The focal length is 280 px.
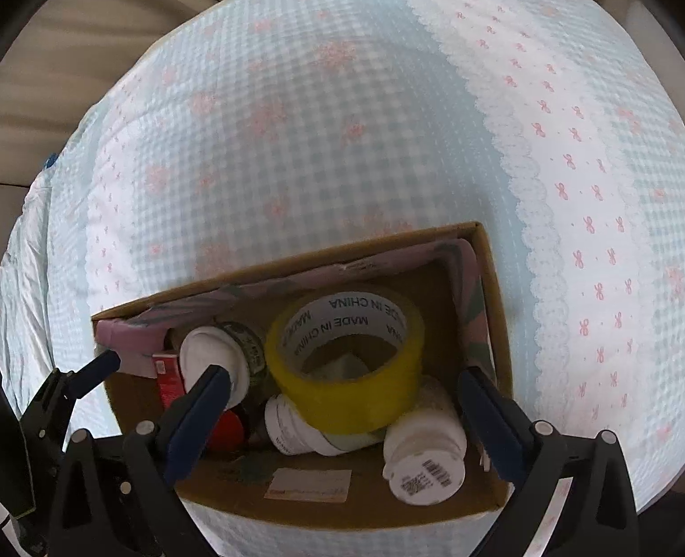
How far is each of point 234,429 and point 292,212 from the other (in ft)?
0.654

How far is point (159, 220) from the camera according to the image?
0.265 m

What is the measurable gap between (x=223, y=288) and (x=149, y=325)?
0.142m

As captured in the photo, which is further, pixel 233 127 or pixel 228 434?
pixel 233 127

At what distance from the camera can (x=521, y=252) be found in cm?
18.1

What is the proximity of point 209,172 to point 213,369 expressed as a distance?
8.94 inches

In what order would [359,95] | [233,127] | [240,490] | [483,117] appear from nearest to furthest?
[240,490] → [483,117] → [359,95] → [233,127]

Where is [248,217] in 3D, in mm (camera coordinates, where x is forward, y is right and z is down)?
(234, -85, -56)

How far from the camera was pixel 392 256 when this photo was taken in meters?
0.134

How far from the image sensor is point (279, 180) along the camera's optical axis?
8.95 inches

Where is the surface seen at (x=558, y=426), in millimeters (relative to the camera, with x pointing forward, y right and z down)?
(163, 200, 133)

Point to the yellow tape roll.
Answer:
(348, 363)

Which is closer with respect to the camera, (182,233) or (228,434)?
(228,434)

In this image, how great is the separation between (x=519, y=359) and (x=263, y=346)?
21.4 centimetres

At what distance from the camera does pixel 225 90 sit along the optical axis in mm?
247

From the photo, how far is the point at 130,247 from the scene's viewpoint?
279 millimetres

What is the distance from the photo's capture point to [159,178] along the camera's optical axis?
268 mm

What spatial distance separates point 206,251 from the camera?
24.6 centimetres
